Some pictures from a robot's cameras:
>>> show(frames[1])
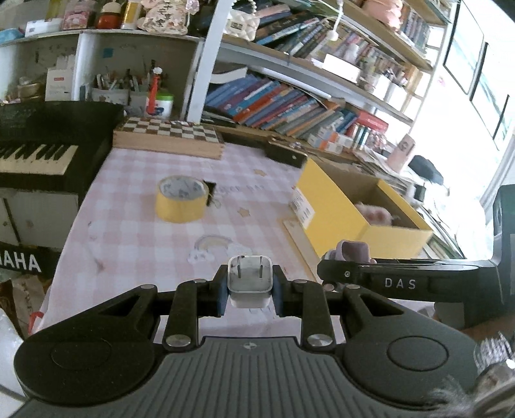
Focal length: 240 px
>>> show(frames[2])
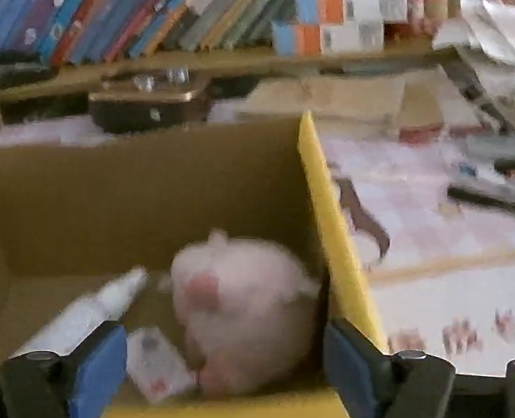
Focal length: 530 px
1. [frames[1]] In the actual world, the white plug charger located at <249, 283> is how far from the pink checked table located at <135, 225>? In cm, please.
Looks like 28.7 centimeters.
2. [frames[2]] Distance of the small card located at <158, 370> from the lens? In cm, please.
I'd say 29.9 centimeters.
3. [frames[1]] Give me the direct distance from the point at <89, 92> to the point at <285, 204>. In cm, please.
Estimated: 76.9 centimeters.
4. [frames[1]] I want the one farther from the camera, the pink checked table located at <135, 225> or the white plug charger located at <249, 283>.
The pink checked table, it's more distant.
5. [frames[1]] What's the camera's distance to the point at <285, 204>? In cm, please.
The depth is 53.0 centimeters.
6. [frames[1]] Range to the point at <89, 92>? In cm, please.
Estimated at 63.5 centimeters.
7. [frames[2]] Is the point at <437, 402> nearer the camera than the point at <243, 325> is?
Yep
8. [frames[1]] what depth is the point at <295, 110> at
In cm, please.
82.6 centimeters, roughly.
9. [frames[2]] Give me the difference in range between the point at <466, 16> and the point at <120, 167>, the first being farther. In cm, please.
I'd say 28.1 centimeters.
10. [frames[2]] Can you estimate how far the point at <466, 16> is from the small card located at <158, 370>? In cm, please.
About 58.1 centimeters, straight-line.
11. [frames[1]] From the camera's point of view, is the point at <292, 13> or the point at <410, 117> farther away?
The point at <410, 117> sits farther back.
